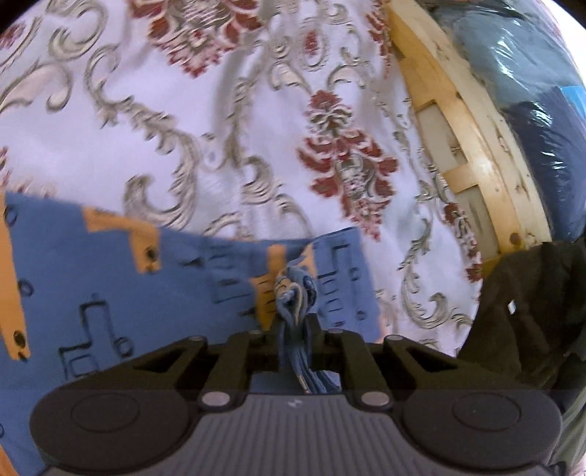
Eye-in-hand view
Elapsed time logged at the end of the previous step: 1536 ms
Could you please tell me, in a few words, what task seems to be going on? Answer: Folding or gathering a blue cloth
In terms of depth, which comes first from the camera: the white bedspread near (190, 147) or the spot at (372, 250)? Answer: the white bedspread near (190, 147)
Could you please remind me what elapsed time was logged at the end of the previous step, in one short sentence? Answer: The elapsed time logged was 1536 ms.
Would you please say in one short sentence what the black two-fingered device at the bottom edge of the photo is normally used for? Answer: It is normally used for grasping and holding objects.
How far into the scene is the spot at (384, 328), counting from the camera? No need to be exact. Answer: about 29 cm
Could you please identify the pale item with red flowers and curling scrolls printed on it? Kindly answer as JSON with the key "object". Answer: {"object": "floral-patterned fabric"}
